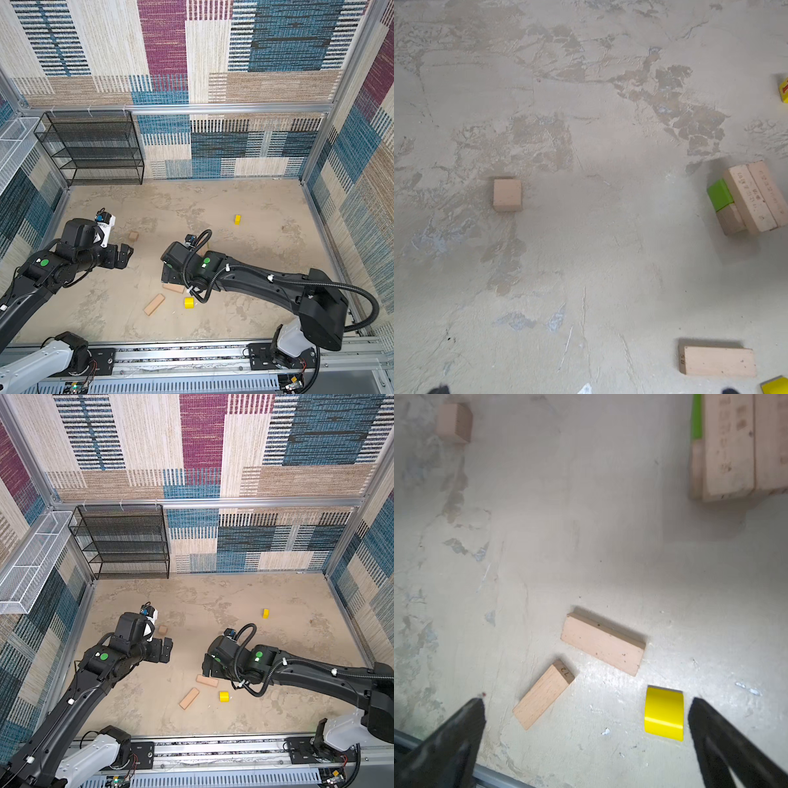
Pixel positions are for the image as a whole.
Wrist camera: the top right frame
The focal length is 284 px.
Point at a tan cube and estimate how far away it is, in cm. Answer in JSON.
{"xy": [508, 194], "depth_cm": 31.1}
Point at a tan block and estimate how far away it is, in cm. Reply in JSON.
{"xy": [730, 219], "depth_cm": 33.4}
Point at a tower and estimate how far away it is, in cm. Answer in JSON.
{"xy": [749, 202], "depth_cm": 31.4}
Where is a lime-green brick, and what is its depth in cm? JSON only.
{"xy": [719, 194], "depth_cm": 34.2}
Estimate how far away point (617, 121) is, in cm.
38.3
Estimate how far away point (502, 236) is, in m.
0.32
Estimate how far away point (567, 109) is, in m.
0.38
